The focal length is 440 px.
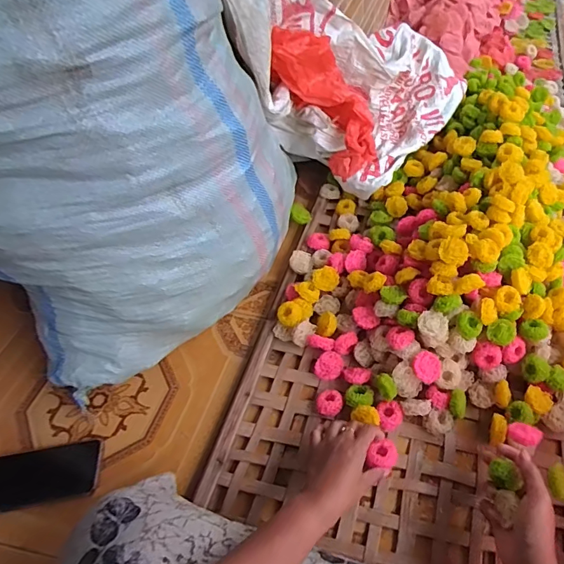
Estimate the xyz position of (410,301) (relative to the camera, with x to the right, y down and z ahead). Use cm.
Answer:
(21.0, 3.2, 67.8)

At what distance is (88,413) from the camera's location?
744 millimetres

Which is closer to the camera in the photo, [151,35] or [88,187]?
[151,35]

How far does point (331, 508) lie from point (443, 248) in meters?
0.394

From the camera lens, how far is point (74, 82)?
1.552 ft

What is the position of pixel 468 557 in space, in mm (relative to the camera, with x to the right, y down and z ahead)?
(243, 354, 530)

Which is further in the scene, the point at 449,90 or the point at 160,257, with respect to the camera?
the point at 449,90

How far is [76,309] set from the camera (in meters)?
0.679

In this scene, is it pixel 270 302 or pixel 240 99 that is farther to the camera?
pixel 270 302

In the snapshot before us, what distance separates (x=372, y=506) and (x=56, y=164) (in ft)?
1.835

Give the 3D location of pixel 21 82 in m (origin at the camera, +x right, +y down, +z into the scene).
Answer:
(-0.220, -0.177, 0.450)

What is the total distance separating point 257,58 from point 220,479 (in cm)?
62.5

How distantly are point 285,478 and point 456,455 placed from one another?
249mm

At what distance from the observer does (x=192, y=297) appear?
27.23 inches

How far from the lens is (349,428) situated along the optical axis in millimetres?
598

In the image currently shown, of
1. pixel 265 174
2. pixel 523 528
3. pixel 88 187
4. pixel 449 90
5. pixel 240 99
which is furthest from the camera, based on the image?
pixel 449 90

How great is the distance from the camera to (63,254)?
594 mm

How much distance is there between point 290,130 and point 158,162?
0.479 metres

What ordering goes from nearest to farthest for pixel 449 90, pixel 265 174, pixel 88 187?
pixel 88 187 → pixel 265 174 → pixel 449 90

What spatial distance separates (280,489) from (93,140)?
486mm

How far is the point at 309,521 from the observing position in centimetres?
49.2

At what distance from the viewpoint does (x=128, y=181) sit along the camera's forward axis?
1.814 feet

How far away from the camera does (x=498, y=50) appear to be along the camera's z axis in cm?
127.9
